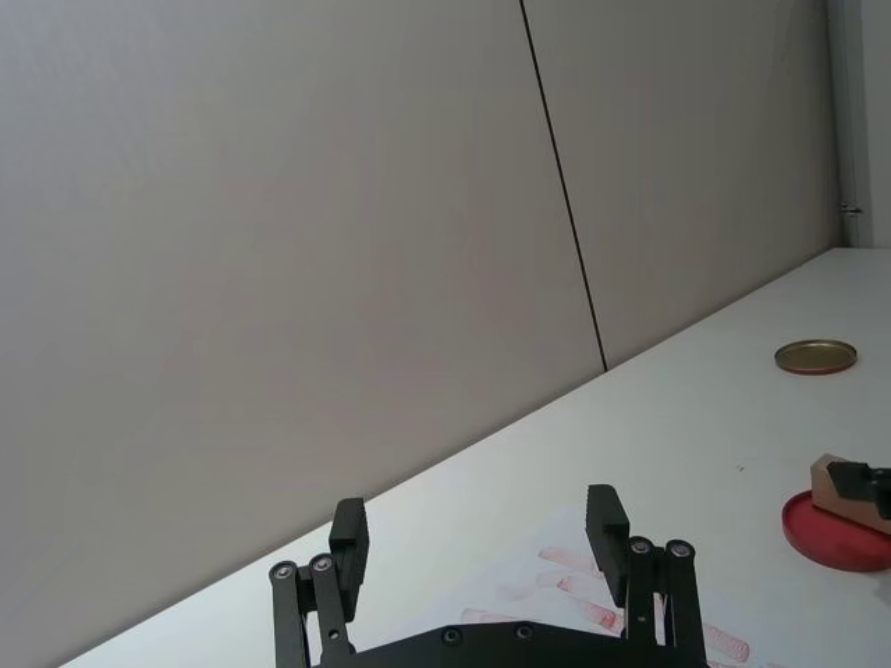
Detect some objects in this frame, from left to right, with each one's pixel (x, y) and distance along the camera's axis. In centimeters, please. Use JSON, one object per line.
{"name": "white paper sheet", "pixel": [553, 578], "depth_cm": 35.3}
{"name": "round metal lid", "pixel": [803, 356], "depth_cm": 52.8}

